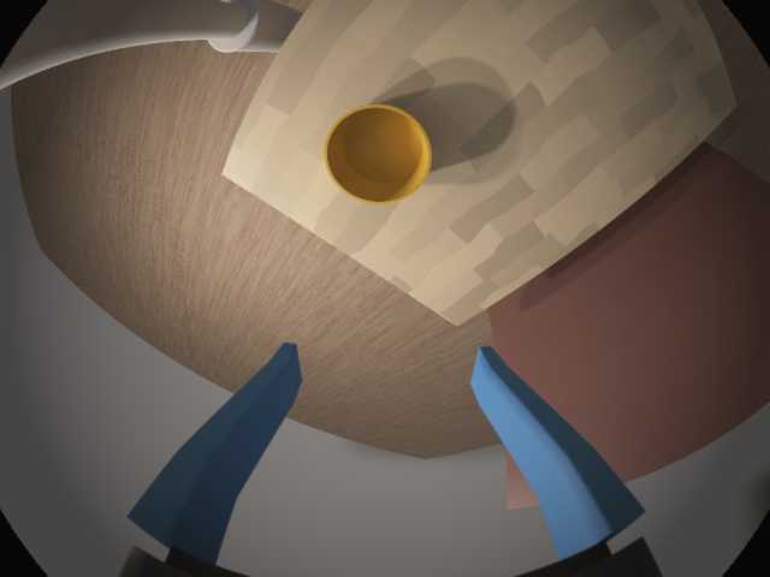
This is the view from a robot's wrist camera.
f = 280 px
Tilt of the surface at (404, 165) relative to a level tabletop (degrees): 0 deg
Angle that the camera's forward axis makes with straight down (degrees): 45 deg
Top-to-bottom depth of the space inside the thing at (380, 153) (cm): 5 cm
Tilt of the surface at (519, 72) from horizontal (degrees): 0 deg
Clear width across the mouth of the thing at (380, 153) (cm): 12 cm
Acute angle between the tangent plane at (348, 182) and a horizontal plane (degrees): 84 deg
